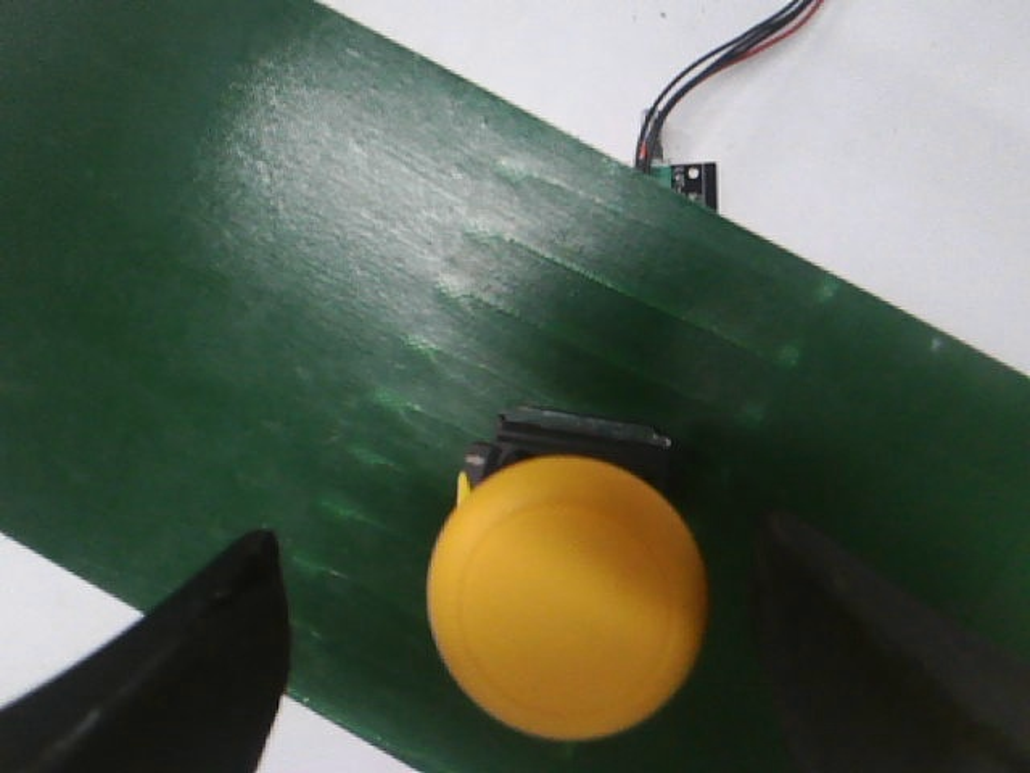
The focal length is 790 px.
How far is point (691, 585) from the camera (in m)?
0.111
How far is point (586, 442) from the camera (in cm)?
16.6
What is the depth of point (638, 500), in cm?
11.4
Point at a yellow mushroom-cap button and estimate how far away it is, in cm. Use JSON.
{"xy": [570, 588], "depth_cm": 10.6}
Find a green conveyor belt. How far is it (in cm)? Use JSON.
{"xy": [295, 253], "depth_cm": 18.3}
